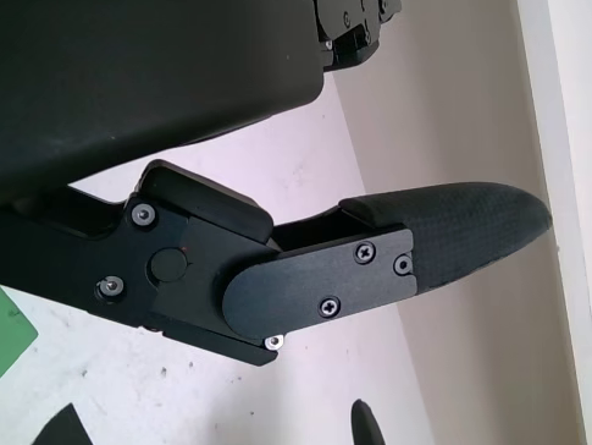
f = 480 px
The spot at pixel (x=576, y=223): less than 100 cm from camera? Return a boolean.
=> true
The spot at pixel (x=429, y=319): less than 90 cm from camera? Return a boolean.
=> true
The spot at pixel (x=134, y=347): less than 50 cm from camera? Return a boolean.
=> true
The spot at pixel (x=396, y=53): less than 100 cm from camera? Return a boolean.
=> true
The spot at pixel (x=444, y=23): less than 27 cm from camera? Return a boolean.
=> false
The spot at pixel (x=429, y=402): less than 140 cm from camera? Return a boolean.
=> true
